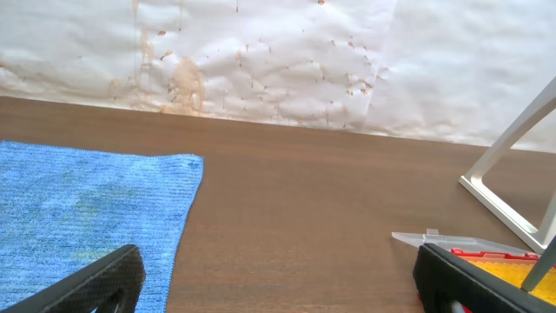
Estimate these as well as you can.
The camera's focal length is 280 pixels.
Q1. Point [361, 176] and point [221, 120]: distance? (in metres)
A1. About 0.311 m.

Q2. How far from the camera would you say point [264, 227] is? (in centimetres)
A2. About 34.7 cm.

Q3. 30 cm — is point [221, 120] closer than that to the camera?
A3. Nope.

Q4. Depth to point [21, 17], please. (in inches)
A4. About 19.9 in.

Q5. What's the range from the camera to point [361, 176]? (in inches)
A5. About 19.0 in.

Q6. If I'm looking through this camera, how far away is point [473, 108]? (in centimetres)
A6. About 63.8 cm.

